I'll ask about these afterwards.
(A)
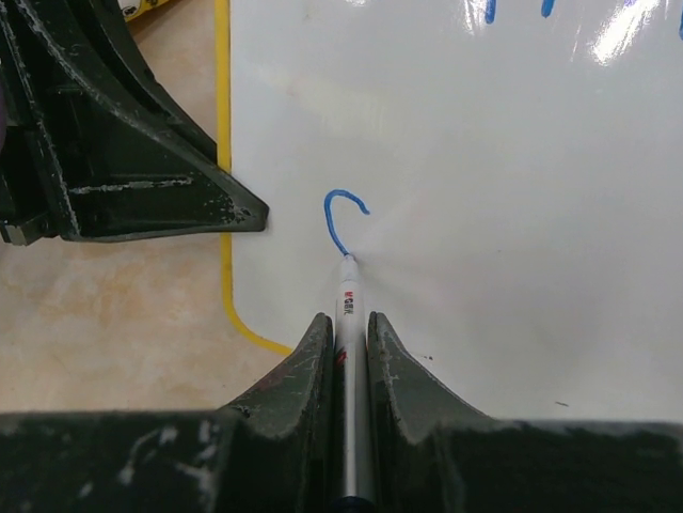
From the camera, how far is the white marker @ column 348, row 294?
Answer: 166 mm
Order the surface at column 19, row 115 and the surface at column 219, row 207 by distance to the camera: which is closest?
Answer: The surface at column 19, row 115
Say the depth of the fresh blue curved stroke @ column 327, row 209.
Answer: 205 mm
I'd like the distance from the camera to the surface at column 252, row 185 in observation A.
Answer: 211 mm
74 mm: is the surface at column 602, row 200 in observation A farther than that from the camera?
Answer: Yes
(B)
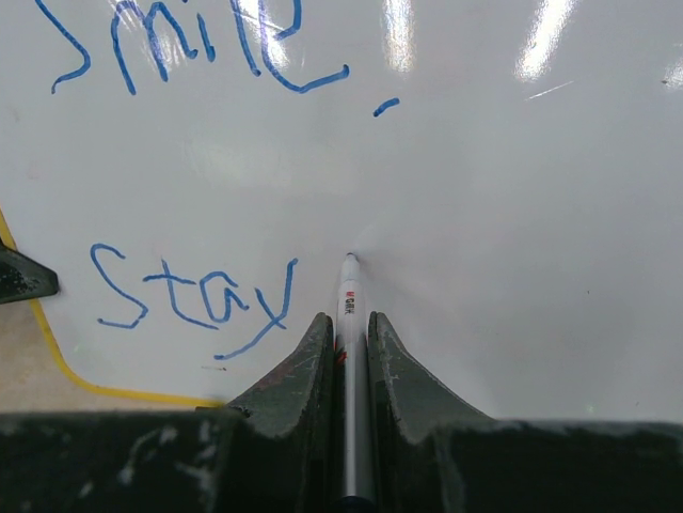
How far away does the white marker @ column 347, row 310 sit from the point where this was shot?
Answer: 153 mm
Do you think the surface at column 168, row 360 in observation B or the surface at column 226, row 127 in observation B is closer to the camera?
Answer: The surface at column 226, row 127 in observation B
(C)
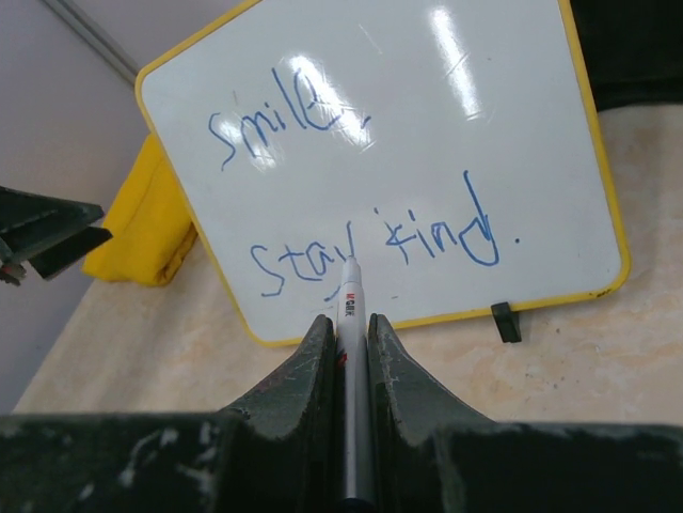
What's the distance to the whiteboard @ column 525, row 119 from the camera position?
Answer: 287 mm
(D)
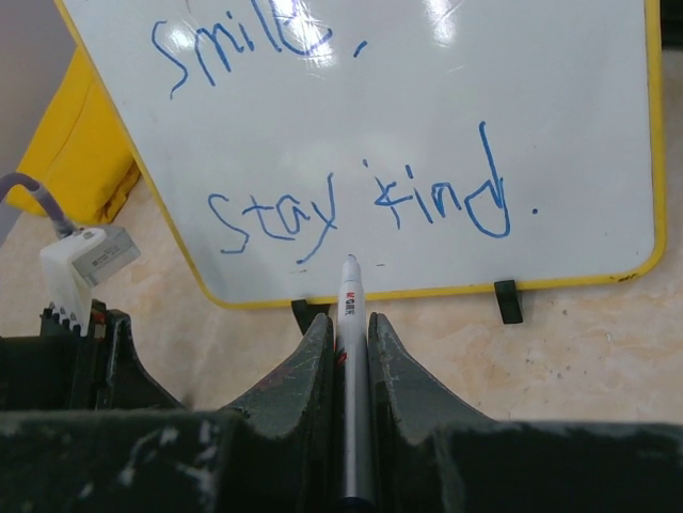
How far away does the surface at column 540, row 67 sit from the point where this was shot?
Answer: 230 mm
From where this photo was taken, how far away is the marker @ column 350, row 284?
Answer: 174 mm
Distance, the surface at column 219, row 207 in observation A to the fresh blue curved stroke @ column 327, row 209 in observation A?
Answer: 50 mm
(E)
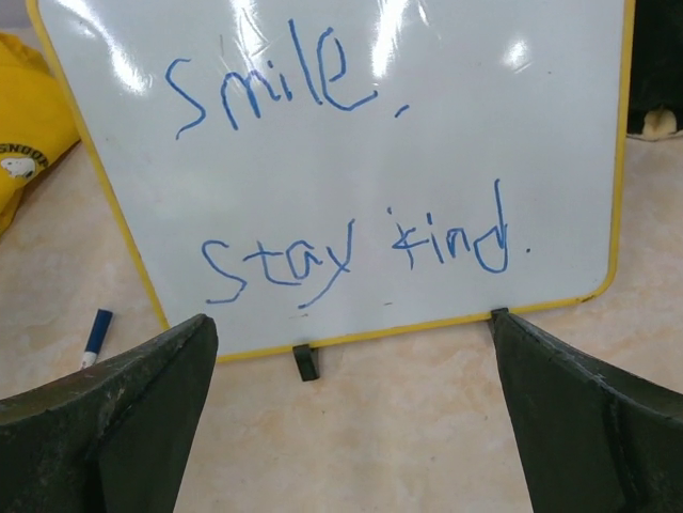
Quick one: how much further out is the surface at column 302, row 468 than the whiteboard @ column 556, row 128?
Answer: 53 mm
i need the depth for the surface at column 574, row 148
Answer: 299 mm
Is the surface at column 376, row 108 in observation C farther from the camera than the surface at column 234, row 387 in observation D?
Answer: No
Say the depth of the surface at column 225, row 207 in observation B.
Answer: 214 mm
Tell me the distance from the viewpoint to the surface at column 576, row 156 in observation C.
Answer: 282 mm
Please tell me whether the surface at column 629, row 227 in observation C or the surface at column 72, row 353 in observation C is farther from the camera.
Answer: The surface at column 72, row 353 in observation C
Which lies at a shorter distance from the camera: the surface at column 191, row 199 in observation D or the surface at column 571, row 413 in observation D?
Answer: The surface at column 571, row 413 in observation D
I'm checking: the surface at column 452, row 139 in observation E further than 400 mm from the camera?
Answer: No
